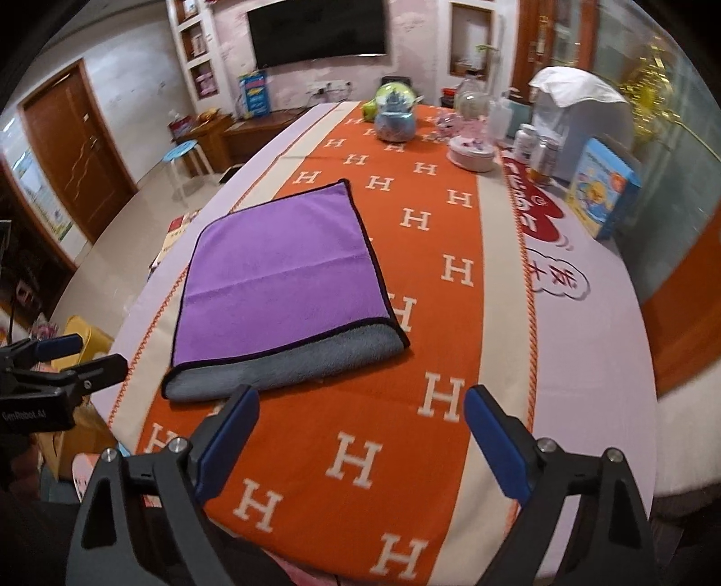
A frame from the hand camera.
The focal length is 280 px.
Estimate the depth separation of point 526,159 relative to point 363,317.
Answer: by 19.9 cm
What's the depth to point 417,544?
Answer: Roughly 18.7 cm.
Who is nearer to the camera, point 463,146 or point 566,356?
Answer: Point 566,356 is closest.
